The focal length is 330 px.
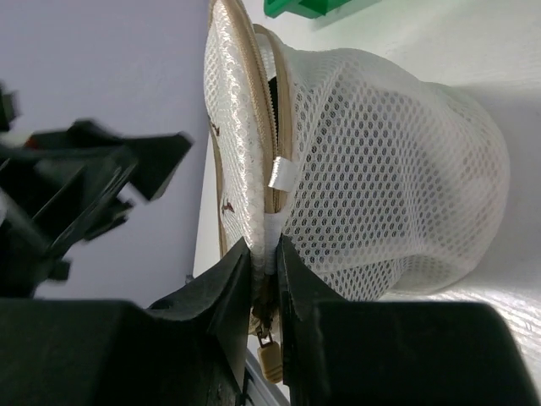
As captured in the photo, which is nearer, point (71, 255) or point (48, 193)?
point (48, 193)

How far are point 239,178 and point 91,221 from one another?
0.495 ft

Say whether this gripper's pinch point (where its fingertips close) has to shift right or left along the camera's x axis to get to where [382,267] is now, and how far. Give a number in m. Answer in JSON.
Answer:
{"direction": "right", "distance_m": 0.058}

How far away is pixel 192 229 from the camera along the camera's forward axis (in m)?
0.817

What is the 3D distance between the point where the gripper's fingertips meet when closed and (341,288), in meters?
0.042

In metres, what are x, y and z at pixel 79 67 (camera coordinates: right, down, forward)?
(-0.405, -0.274, 0.671)

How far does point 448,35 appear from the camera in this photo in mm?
246

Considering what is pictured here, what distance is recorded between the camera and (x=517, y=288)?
0.192 metres

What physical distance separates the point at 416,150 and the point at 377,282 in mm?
68

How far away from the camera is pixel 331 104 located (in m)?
0.137

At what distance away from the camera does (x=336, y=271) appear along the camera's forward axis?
0.496 ft

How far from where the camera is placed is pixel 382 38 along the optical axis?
30.6 centimetres

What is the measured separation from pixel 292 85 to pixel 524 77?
0.164 meters

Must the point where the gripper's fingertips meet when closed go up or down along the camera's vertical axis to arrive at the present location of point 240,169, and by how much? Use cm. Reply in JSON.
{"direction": "up", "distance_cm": 3.0}

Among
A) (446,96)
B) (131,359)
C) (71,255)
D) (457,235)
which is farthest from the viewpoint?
(71,255)

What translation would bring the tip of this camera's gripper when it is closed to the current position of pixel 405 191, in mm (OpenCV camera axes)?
(68, -23, 12)

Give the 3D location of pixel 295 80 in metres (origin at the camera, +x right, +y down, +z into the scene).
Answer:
(0.007, -0.046, 0.126)

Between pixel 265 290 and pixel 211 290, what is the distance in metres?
0.046

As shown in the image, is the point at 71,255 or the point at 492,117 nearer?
the point at 492,117

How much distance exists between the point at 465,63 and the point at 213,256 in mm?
558

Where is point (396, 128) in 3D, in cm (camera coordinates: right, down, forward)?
(5.5, -3.3, 15.3)

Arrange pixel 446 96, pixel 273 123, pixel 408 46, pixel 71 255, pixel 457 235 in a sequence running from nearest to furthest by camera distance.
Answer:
pixel 273 123
pixel 457 235
pixel 446 96
pixel 408 46
pixel 71 255

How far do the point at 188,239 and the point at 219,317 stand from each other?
771 mm

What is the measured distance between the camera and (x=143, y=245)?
0.768 m

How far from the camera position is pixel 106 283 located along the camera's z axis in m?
0.741

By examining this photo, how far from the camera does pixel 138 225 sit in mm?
758

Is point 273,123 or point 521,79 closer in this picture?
point 273,123
